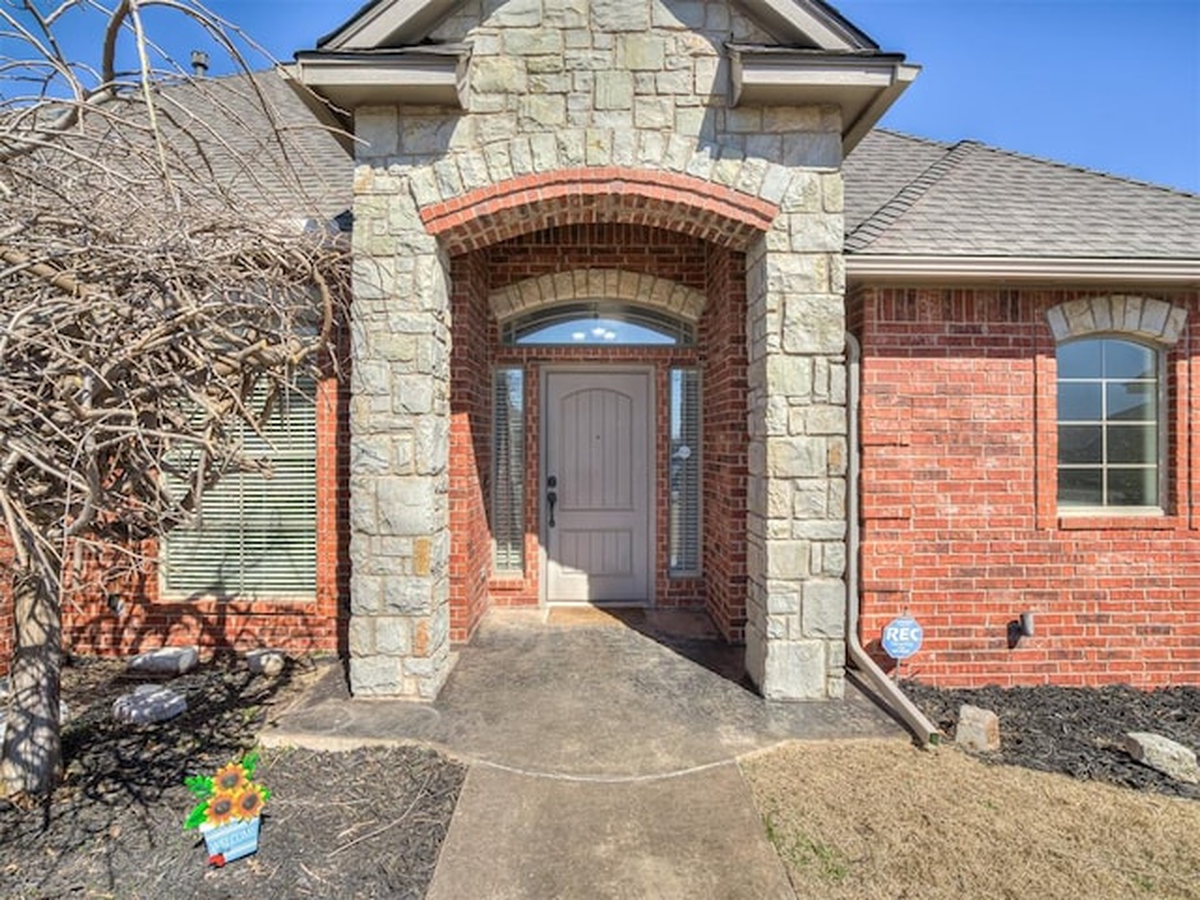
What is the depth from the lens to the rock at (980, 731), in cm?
352.1
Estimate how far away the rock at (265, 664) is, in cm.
448.4
